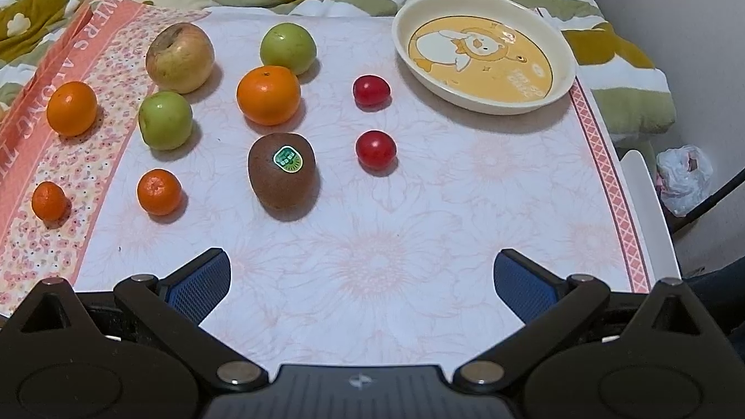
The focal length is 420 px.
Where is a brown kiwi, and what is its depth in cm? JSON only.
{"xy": [280, 160], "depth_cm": 30.2}
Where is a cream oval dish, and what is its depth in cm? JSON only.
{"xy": [487, 54], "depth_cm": 43.6}
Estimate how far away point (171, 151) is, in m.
0.35
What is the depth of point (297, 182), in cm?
30.2
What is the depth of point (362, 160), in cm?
33.9
